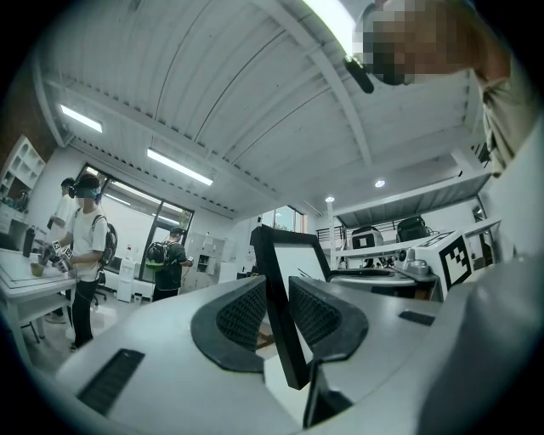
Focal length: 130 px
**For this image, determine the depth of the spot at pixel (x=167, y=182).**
about 286.5 centimetres

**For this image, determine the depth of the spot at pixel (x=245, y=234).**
about 455.7 centimetres

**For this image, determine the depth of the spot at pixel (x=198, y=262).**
about 280.0 centimetres

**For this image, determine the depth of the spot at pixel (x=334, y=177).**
about 221.2 centimetres

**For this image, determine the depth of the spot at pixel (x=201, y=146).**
about 184.1 centimetres

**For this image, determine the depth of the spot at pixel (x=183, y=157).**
about 209.4 centimetres

